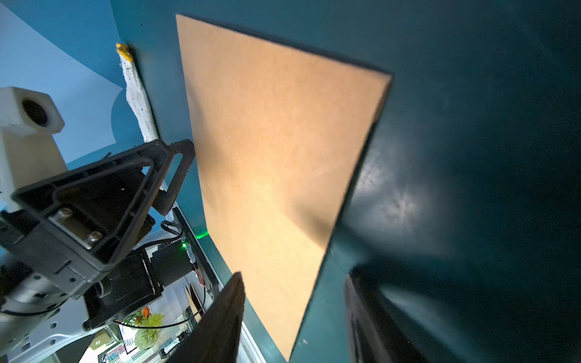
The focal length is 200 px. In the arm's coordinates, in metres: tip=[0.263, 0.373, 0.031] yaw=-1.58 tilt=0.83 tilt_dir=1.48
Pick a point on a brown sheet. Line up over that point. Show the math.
Brown sheet: at (285, 107)
Where the gripper would land: (321, 261)
Error right in the image ≈ -0.024 m
Error up in the image ≈ 0.072 m
Image right, in the arm's axes = (cos(yaw), sin(yaw)) = (cos(-1.58), sin(-1.58)) = (-0.009, -1.000)
Image up, in the arm's axes = (-sin(yaw), cos(yaw)) = (1.000, -0.009)
Move = error right * image right + error up * image up = -0.024 * (-0.009, -1.000) + 0.072 * (1.000, -0.009) = (0.072, 0.023) m
Target = tip + move = (0.263, 0.373) + (0.072, 0.023) = (0.335, 0.396) m
Distance to move = sqrt(0.072^2 + 0.023^2) = 0.076 m
Lined up before moving (within 0.02 m)? 0.076 >= 0.02, so no
